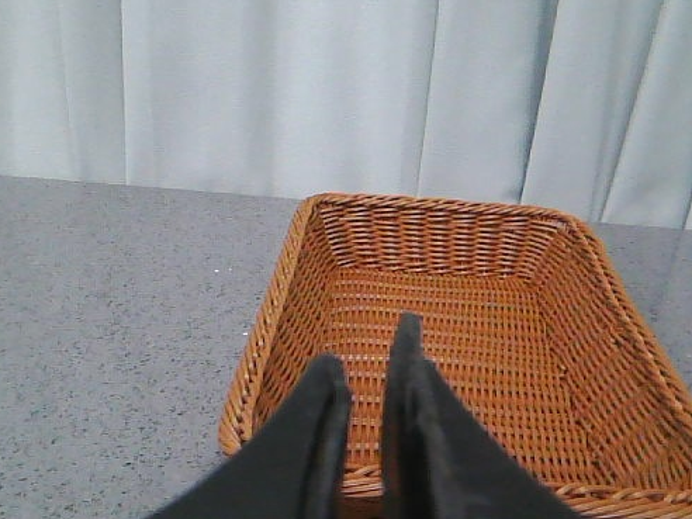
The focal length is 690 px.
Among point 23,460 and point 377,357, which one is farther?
point 377,357

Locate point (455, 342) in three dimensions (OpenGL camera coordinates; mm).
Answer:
(80, -61, -505)

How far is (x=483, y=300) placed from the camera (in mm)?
563

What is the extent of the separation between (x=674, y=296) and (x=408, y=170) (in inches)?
11.67

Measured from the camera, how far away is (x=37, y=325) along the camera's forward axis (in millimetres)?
517

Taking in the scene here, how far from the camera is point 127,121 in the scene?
0.732 meters

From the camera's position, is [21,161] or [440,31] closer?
[440,31]

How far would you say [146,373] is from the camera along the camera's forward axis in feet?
1.550

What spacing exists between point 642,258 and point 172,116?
0.506m

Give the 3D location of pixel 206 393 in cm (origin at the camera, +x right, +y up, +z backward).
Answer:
(-9.1, -8.7, -45.6)

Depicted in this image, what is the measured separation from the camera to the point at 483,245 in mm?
598

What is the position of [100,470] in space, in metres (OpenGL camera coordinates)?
(-0.135, -0.116, -0.393)

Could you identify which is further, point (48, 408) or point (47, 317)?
point (47, 317)

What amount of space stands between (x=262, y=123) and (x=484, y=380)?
1.311ft

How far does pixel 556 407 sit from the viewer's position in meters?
0.443

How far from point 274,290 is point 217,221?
27.4 cm

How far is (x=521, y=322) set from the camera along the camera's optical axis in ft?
1.753

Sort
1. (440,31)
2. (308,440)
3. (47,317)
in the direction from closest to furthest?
1. (308,440)
2. (47,317)
3. (440,31)

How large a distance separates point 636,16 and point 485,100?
0.163 meters

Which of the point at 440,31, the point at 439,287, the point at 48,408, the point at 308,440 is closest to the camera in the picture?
the point at 308,440

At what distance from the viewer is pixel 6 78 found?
2.348ft

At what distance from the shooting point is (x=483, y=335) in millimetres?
515

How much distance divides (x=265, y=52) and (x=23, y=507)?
1.577ft
